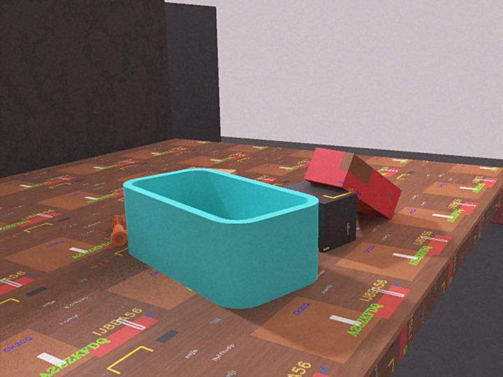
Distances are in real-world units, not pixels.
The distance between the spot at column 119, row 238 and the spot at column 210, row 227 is 18.5cm.
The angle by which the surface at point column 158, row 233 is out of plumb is 0°.
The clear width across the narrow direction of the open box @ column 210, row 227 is 9.2cm.
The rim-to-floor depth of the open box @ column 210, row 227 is 6.4cm.
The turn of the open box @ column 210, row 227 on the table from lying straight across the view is 50°.
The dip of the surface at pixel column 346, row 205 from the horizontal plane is 90°.
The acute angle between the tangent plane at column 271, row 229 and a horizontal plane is 90°.
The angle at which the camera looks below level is 15°.
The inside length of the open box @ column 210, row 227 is 18.1cm.
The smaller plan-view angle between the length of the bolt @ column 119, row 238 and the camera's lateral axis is 74°.
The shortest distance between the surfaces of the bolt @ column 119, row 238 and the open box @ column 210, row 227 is 0.5cm.
